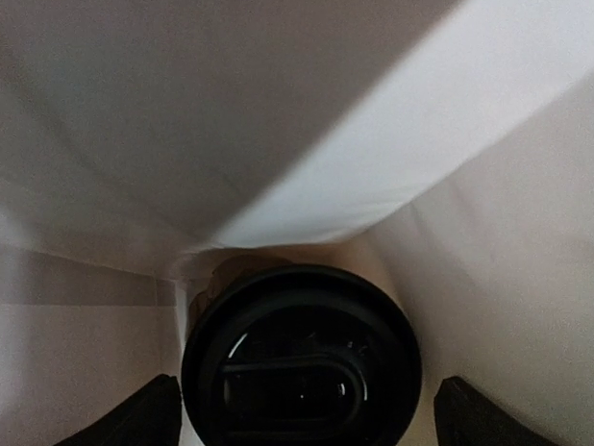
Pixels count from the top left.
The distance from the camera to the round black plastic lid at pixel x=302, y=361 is 10 cm.
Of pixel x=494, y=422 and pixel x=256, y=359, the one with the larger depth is pixel x=256, y=359.
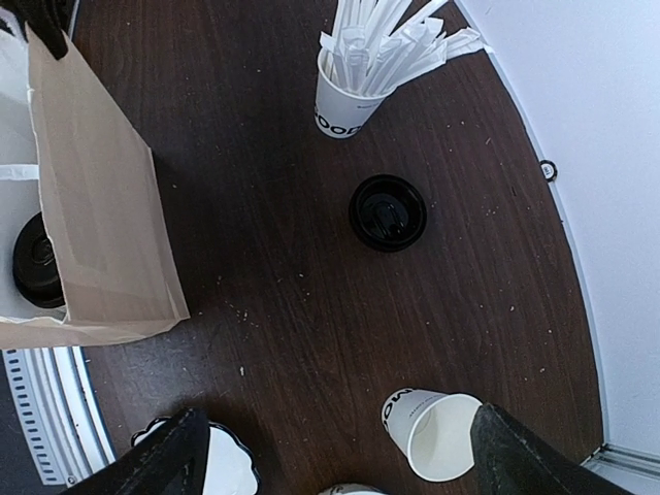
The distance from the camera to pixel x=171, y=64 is 41 cm.
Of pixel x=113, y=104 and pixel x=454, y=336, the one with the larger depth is pixel x=454, y=336.
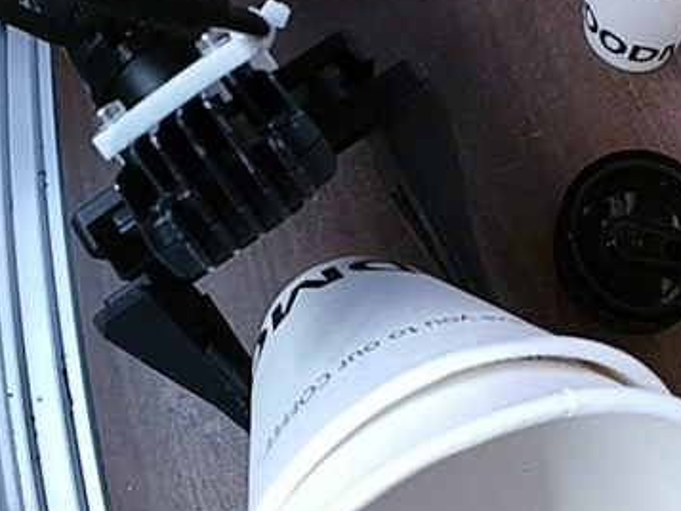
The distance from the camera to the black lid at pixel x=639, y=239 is 31 cm.
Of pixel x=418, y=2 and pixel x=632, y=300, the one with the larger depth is pixel x=418, y=2.
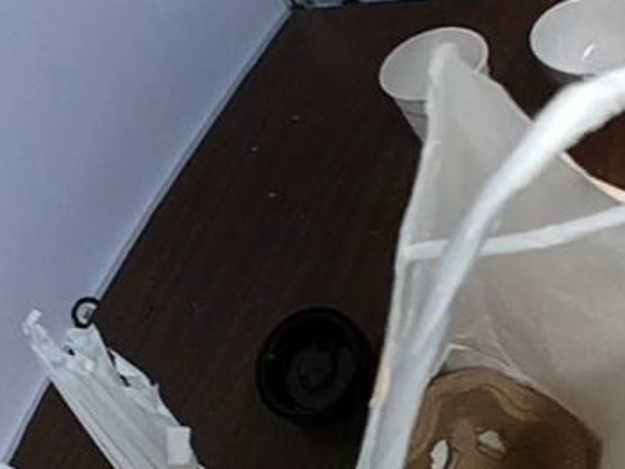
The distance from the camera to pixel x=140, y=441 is 30 cm.
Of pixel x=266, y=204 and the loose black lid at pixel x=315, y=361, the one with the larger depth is pixel x=266, y=204.
